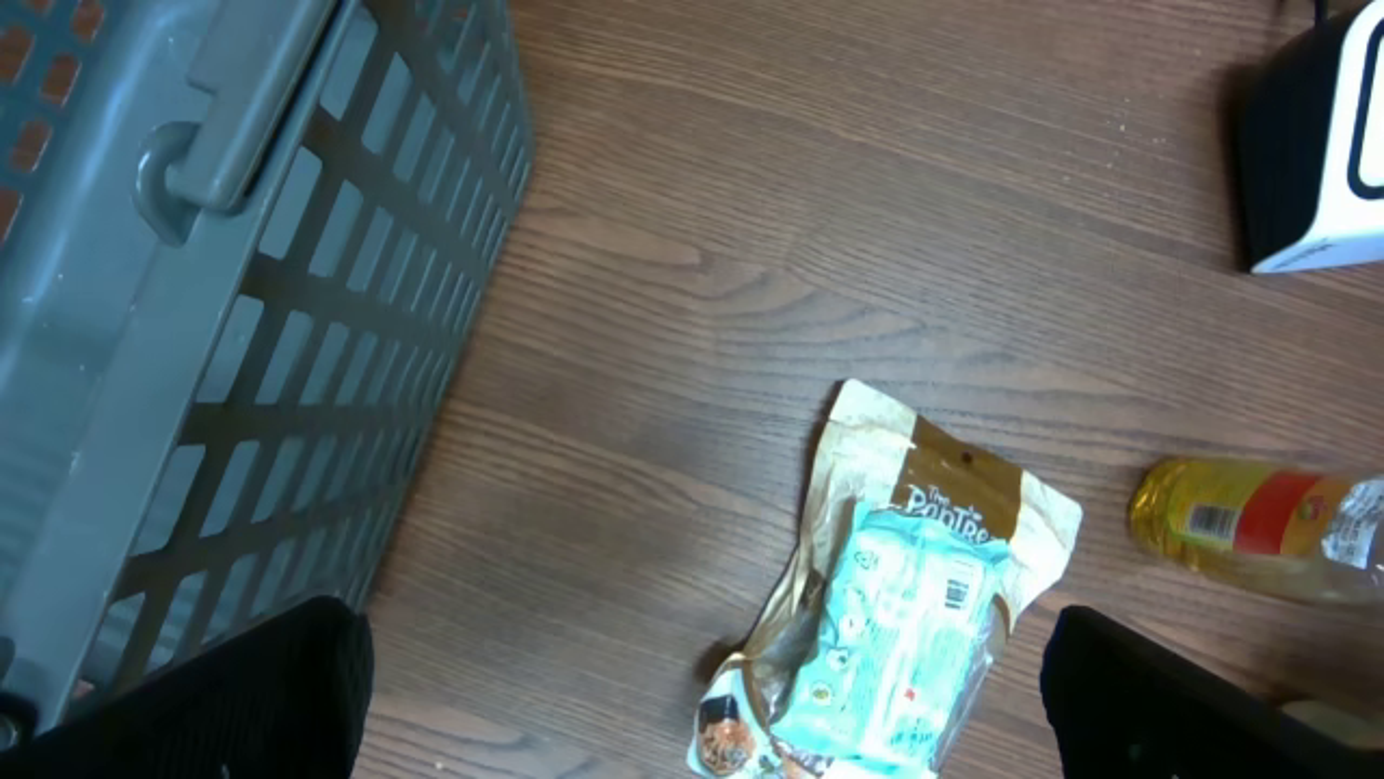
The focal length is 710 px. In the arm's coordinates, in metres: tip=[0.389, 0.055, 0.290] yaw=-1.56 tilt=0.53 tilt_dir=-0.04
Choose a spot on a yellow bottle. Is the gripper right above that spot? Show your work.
Yellow bottle: pixel (1270, 526)
Where the gripper would land: (675, 492)
Offset right in the picture ≈ 0.264 m
Offset up in the picture ≈ -0.007 m
Picture right, in the arm's axes = (cos(yaw), sin(yaw)) = (cos(-1.56), sin(-1.56)) = (0.011, -1.000)
Picture up, in the arm's axes = (-sin(yaw), cos(yaw)) = (1.000, 0.011)
Move = offset right × picture right + offset up × picture up = 0.264 × (0.011, -1.000) + (-0.007) × (1.000, 0.011) = (-0.004, -0.264) m
Target = tip + move = (0.389, 0.055) + (-0.004, -0.264) = (0.385, -0.209) m
Length of the move = √((-0.004)² + (-0.264)²) = 0.264 m
Lined up (within 0.02 m)? 0.264 ≥ 0.02, so no
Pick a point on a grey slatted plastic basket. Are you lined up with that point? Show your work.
Grey slatted plastic basket: pixel (267, 150)
Where the gripper would land: (675, 492)
Offset right in the picture ≈ -0.085 m
Offset up in the picture ≈ 0.084 m
Picture right, in the arm's axes = (cos(yaw), sin(yaw)) = (cos(-1.56), sin(-1.56)) = (0.011, -1.000)
Picture up, in the arm's axes = (-sin(yaw), cos(yaw)) = (1.000, 0.011)
Move = offset right × picture right + offset up × picture up = -0.085 × (0.011, -1.000) + 0.084 × (1.000, 0.011) = (0.083, 0.086) m
Target = tip + move = (0.389, 0.055) + (0.083, 0.086) = (0.472, 0.141) m
Length of the move = √(0.083² + 0.086²) = 0.120 m
Lined up (within 0.02 m)? 0.120 ≥ 0.02, so no
